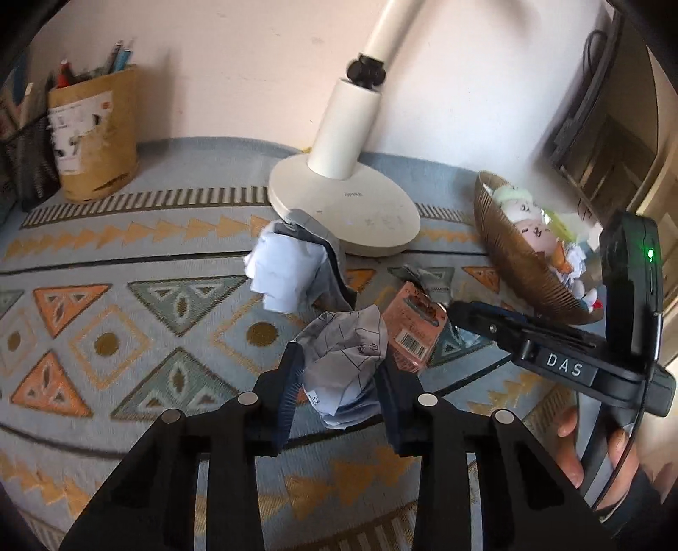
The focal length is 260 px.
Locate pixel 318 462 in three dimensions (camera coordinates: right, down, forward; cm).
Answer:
(-0.9, 8.9, 10.8)

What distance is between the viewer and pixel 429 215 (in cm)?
29.7

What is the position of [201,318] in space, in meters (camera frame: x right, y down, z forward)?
(-0.078, 0.020, 0.137)

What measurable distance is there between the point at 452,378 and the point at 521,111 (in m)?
0.451

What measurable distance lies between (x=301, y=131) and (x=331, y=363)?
275 millimetres

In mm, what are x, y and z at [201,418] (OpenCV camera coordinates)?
(-44, 44, 69)

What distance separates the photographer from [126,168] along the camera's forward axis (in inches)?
6.64

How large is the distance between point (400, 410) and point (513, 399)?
0.556 ft

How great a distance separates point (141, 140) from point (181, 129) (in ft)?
0.172

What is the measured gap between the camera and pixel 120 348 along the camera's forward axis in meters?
0.106

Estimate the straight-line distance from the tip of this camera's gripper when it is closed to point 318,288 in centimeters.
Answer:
3.5

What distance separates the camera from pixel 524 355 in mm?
103

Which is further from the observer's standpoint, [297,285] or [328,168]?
[328,168]

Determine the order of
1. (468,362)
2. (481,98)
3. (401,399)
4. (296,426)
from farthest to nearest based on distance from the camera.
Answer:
(481,98) → (468,362) → (296,426) → (401,399)

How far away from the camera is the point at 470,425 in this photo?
0.066m

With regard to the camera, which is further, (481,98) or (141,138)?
(481,98)

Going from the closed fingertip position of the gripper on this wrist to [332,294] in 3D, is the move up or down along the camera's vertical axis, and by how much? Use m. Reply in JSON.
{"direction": "up", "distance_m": 0.029}

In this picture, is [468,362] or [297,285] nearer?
[297,285]

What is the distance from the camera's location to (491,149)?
35.2 cm

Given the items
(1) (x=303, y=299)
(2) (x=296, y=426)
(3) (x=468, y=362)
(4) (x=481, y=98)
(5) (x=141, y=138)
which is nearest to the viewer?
(2) (x=296, y=426)

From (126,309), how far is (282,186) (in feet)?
0.518

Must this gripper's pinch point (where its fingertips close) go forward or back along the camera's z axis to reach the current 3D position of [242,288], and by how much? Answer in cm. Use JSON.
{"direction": "forward", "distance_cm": 2.7}

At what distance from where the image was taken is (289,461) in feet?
0.343

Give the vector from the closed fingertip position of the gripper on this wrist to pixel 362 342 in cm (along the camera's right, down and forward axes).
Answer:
(1.1, -1.1, -2.9)

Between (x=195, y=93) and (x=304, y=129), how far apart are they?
0.136 meters

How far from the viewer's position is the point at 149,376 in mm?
105

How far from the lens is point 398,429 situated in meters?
0.067
